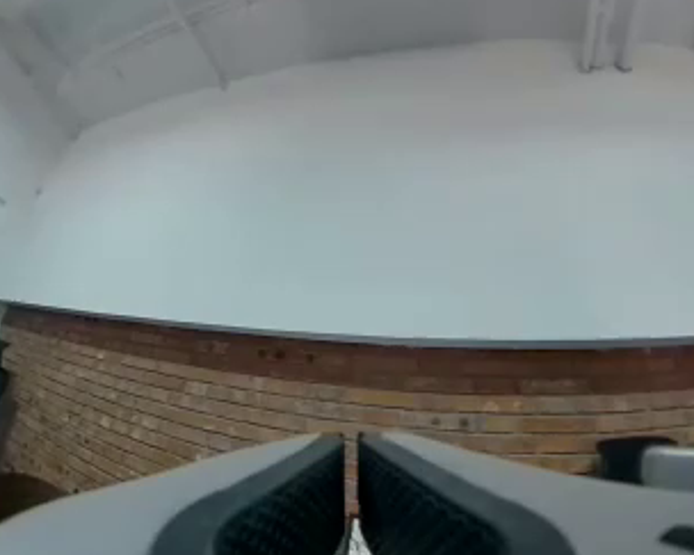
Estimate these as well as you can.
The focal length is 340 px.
1. Does the spot at <272, 131> sit beyond the 0.96m mark from the camera? (Y/N)
Y
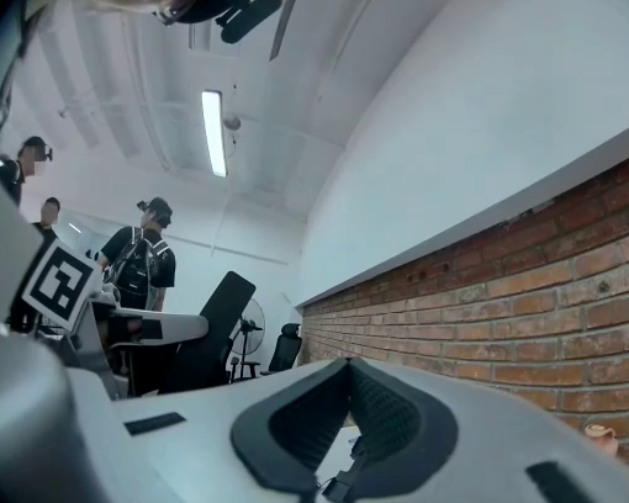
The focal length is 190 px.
2. Does the spot at <429, 179> sit beyond the 1.1m mark from the camera? (Y/N)
N
